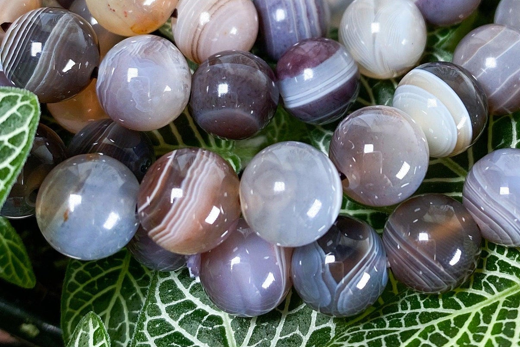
Camera distance of the botswana agate bead at pixel (189, 201)?
A) 3.4 cm
B) 6.1 cm
C) 10.9 cm
D) 19.5 cm
Answer: C
Please report the distance between the lens and the round agate bead at pixel (290, 194).
A) 5.8 cm
B) 10.9 cm
Answer: B
please estimate depth for point (211, 12)
A) 12.2 cm
B) 7.0 cm
Answer: A
What's the camera depth reading for the green leaf at pixel (469, 321)?
A) 11.1 cm
B) 2.4 cm
C) 4.0 cm
D) 6.6 cm
Answer: A
distance from camera to point (157, 4)?
A) 6.5 cm
B) 12.0 cm
C) 22.2 cm
Answer: B
What's the camera depth reading for point (466, 258)?
A) 4.4 cm
B) 11.1 cm
C) 17.6 cm
D) 7.0 cm
Answer: B
